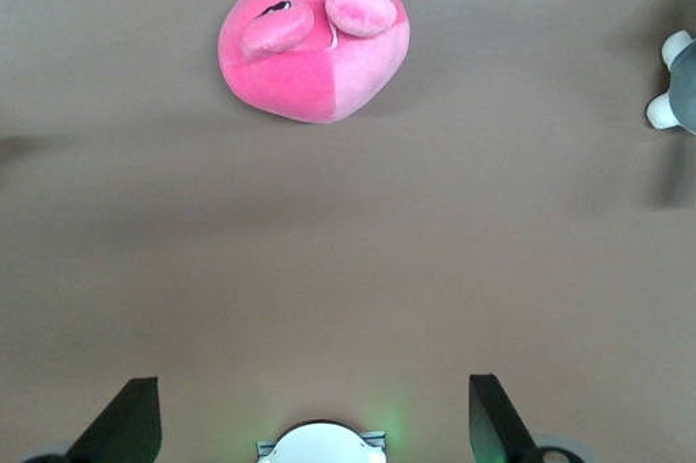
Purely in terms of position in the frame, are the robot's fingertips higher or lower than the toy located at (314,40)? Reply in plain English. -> In the frame, the robot's fingertips appear lower than the toy located at (314,40).
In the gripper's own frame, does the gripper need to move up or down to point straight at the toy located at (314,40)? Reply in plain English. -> For pointing at the toy located at (314,40), the required vertical shift in the end effector's frame is up.
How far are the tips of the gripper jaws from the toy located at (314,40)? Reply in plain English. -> The toy located at (314,40) sits 33.3 cm from the gripper's fingertips.
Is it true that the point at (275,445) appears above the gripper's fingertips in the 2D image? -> No.
